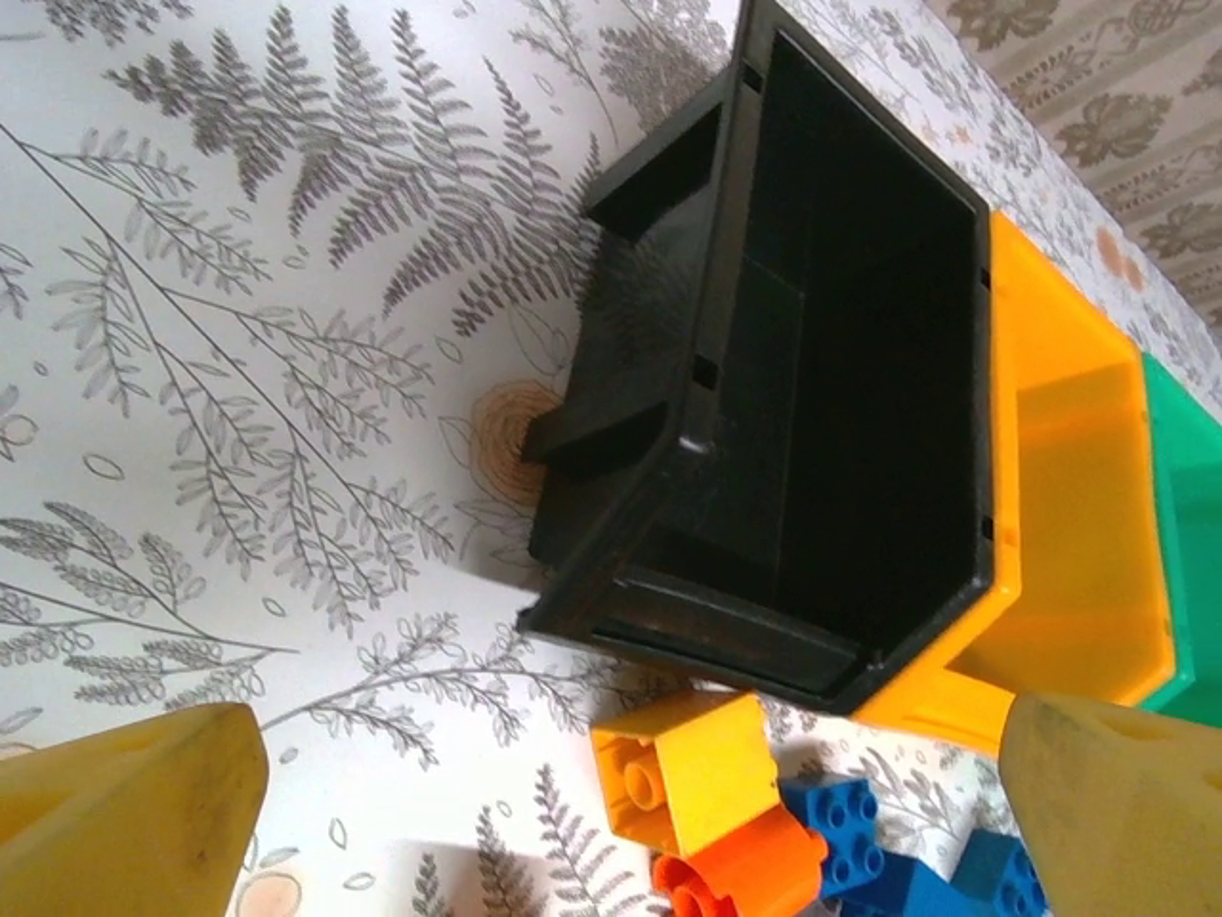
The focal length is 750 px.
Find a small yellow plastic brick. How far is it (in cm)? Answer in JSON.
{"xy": [684, 763], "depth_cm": 19.5}
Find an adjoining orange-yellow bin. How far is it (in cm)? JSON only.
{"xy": [1072, 619], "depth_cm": 29.8}
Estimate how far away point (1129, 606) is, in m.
0.28
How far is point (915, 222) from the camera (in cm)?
26.3
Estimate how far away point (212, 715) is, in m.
0.09
